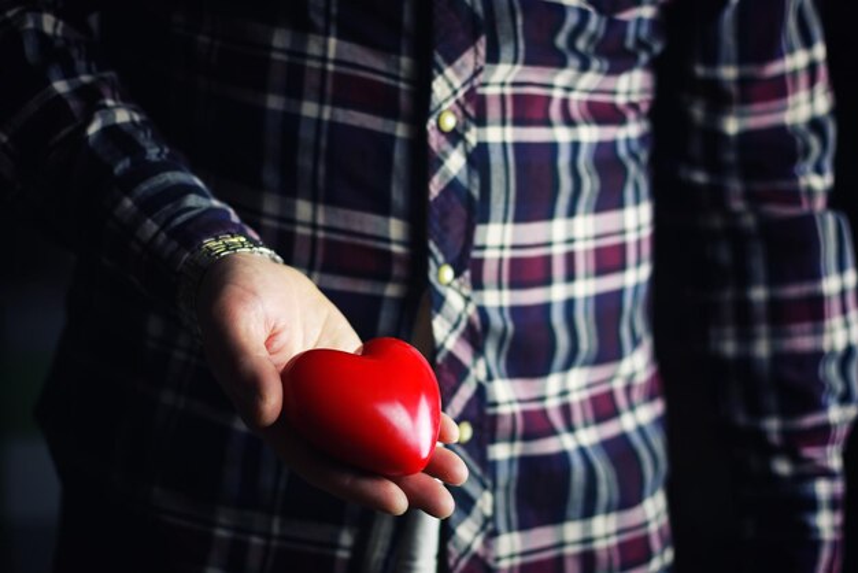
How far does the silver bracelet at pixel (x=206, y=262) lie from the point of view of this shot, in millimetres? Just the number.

774

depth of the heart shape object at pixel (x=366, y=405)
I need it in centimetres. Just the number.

73.9

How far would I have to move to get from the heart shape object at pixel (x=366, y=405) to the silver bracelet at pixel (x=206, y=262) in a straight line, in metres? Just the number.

0.115

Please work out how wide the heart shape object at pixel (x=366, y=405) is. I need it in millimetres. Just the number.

80

